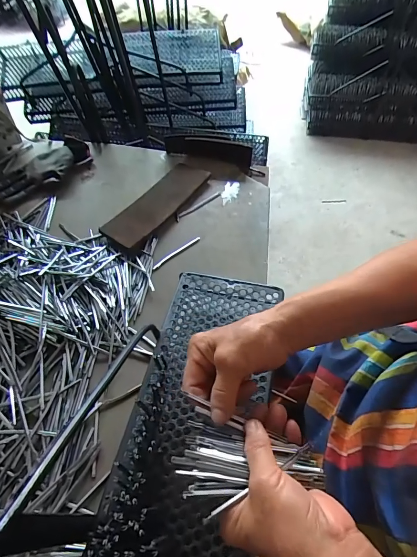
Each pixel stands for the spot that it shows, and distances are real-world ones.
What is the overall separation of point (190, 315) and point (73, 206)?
0.383 metres

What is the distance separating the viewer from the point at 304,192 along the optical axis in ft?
4.847

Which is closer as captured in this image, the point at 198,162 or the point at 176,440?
the point at 176,440

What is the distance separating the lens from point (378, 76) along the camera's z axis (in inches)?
59.74

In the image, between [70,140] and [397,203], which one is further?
[397,203]

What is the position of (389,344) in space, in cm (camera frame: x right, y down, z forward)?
(23.3, 8.5, 43.5)

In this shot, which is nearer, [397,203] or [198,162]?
[198,162]

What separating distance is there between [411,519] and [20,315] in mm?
509

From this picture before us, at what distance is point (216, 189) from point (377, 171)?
1176 mm

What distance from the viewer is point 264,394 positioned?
381mm

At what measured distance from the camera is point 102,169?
732mm

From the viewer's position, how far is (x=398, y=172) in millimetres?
1523

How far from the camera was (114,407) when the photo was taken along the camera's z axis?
45.5cm

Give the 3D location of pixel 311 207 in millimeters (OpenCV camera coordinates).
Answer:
(432, -297, 1415)

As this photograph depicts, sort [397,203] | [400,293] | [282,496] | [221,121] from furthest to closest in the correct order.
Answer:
[397,203] > [221,121] > [400,293] > [282,496]

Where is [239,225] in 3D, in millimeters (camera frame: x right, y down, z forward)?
(60, -101, 646)

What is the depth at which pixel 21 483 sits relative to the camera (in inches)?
15.57

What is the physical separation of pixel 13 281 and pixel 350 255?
44.12 inches

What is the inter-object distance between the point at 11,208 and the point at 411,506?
0.744 meters

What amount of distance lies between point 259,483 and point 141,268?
0.390 m

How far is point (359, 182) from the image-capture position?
1482 mm

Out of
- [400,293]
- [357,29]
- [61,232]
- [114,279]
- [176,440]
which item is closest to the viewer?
[400,293]

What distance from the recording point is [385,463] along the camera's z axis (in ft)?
0.978
